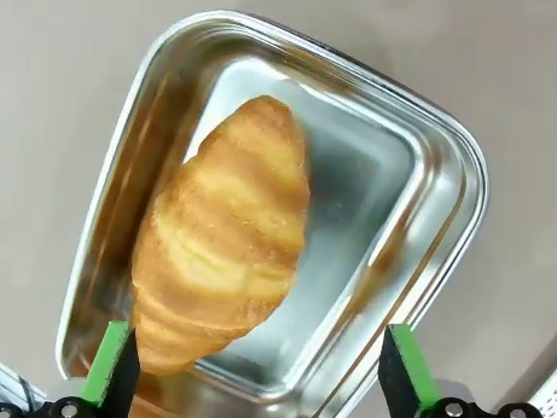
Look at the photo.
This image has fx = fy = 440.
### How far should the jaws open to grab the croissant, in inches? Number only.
2.7

